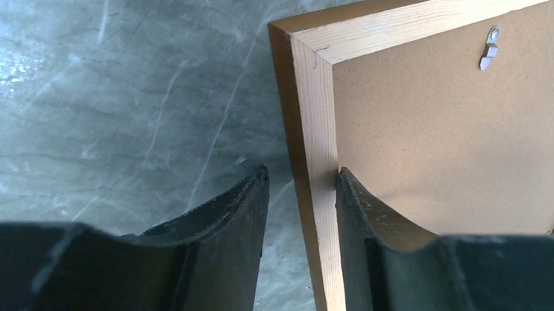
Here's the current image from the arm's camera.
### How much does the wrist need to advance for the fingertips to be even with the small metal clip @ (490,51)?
6.3 centimetres.

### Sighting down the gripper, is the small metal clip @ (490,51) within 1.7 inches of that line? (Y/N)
N

